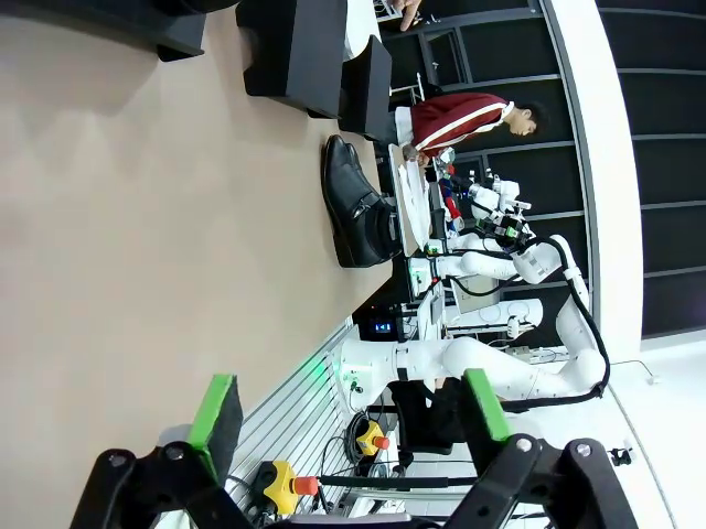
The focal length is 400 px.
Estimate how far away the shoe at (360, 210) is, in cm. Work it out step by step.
Real size ≈ 25.6 cm
Endpoints: (344, 142), (373, 264)
Size in the image = √((373 − 344)² + (264 − 142)²) = 125 px
Depth = focal length × real size / size in the image = 400 × 25.6 / 125 = 81.9 cm
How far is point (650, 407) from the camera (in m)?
3.188
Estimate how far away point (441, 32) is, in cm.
465.8
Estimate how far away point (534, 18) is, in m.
4.064
